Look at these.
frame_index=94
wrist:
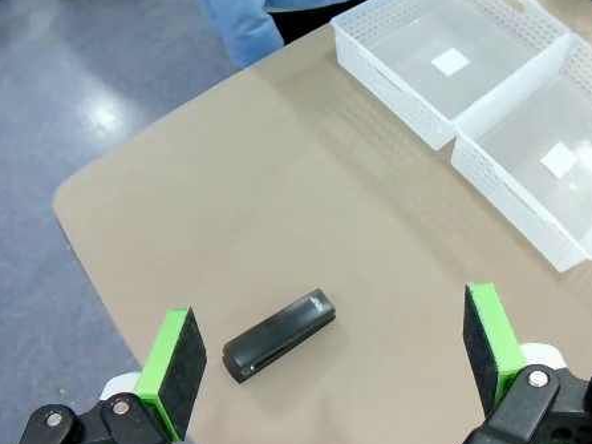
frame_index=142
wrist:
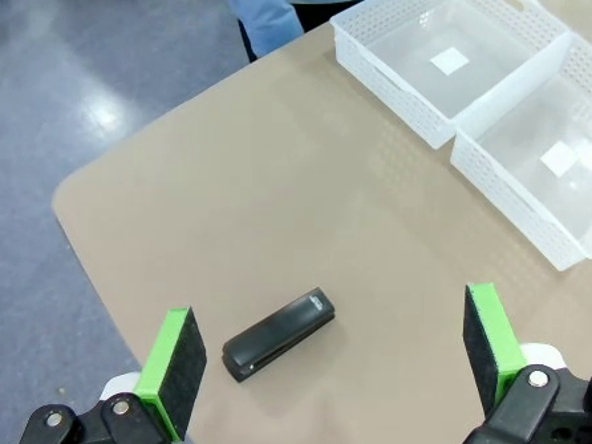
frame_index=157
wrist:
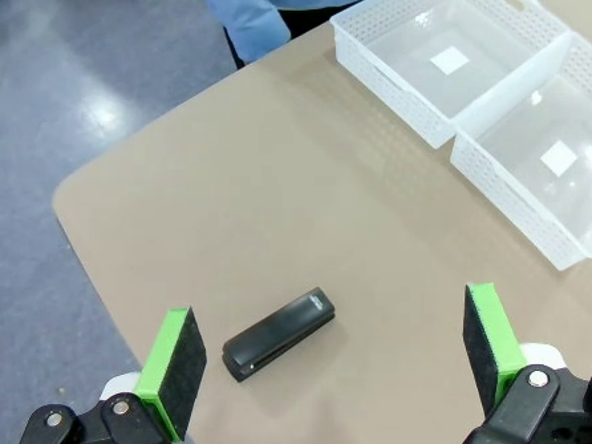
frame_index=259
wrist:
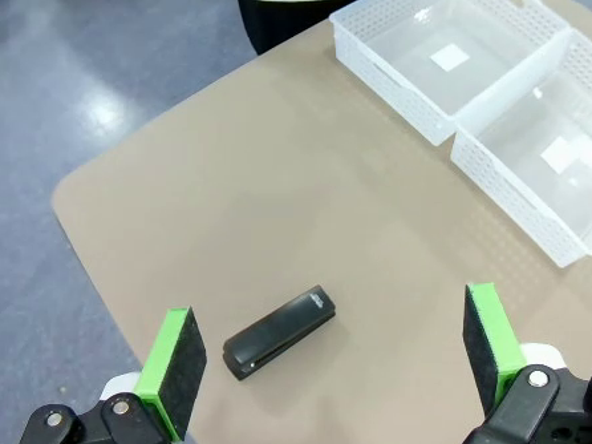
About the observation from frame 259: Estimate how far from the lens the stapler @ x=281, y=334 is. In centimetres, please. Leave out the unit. 43.3
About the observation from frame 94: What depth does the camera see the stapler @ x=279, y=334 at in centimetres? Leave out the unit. 43.4
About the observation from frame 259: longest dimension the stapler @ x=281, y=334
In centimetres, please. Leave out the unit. 11.5
